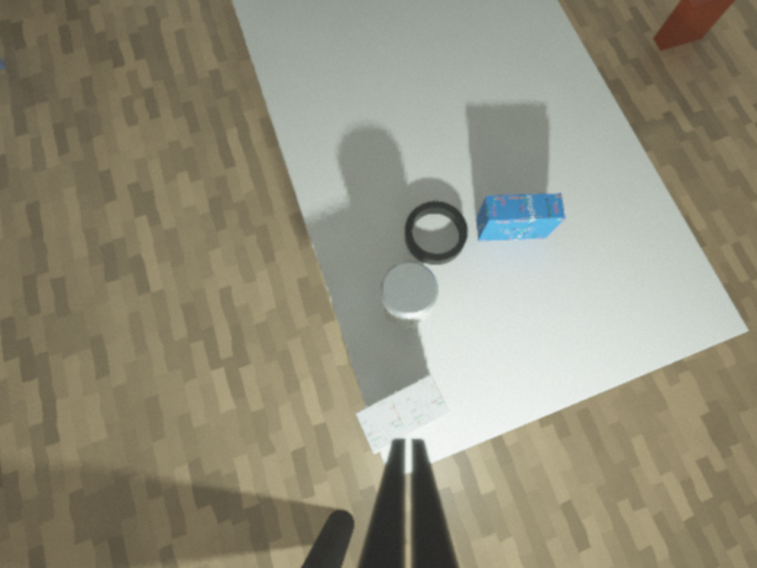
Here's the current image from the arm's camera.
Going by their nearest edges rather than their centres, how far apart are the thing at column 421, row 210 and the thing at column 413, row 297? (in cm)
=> 3.6cm
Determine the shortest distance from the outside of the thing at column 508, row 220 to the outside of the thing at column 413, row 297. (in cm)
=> 11.7cm
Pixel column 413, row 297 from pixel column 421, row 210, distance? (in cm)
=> 18.1cm
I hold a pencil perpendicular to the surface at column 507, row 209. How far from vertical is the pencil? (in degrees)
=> 0°
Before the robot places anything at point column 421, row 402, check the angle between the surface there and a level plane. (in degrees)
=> 0°
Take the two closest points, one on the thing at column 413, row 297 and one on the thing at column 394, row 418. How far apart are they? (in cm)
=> 7.2cm
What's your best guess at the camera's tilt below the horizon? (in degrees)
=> 75°
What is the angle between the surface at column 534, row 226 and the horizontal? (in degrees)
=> 89°
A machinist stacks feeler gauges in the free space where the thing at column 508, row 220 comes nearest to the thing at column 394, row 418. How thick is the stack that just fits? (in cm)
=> 22.9cm
